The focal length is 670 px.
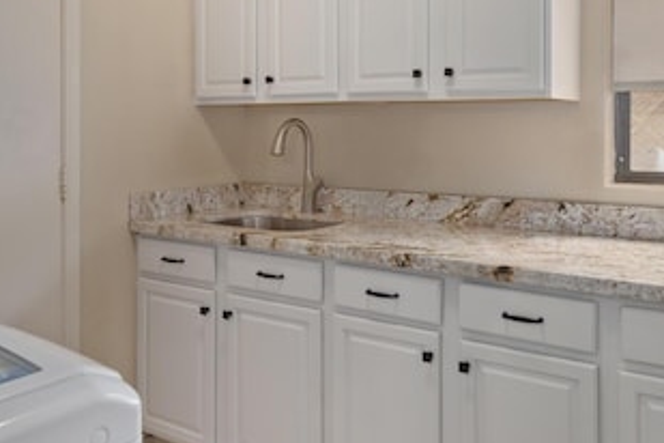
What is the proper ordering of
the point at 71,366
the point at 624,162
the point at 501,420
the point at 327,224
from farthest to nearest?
the point at 327,224 > the point at 624,162 > the point at 501,420 > the point at 71,366

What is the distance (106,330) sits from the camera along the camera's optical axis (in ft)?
9.07

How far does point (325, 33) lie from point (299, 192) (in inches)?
32.5

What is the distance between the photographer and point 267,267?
2379 millimetres

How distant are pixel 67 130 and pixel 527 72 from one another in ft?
5.48

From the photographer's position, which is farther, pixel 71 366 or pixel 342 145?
pixel 342 145

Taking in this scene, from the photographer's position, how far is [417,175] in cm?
281

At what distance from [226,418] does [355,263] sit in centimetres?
83

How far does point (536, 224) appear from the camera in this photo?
2494mm

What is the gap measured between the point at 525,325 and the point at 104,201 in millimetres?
1681

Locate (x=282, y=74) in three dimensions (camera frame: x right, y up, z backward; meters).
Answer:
(-0.20, 0.61, -2.70)

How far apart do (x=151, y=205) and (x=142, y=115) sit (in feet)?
1.25

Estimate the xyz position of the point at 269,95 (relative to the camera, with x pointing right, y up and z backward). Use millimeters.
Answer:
(-258, 528, -2758)

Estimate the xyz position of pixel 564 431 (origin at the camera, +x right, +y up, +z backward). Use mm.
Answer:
(614, -541, -1861)

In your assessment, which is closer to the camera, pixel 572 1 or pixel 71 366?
pixel 71 366

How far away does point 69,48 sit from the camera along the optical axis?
2470 millimetres

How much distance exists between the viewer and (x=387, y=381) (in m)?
2.17

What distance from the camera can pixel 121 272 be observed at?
2.79 m

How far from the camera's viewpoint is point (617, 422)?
1.78m

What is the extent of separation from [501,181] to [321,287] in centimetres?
84

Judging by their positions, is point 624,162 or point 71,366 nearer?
point 71,366

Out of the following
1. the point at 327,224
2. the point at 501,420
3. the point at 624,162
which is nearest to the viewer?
the point at 501,420

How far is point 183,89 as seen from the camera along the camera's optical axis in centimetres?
298
